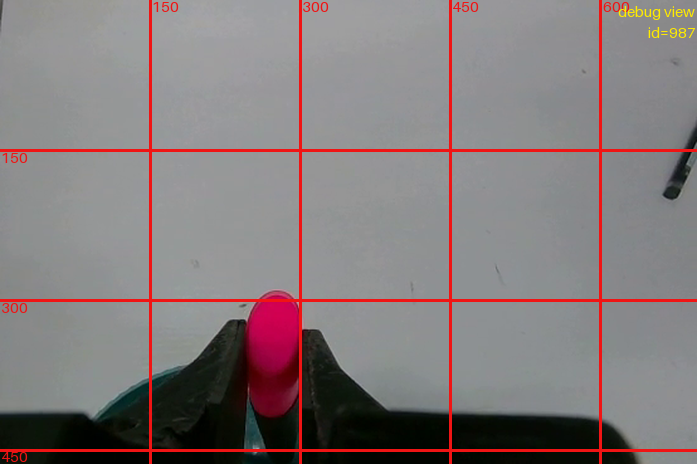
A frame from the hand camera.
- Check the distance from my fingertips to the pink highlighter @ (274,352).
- 1.9 centimetres.
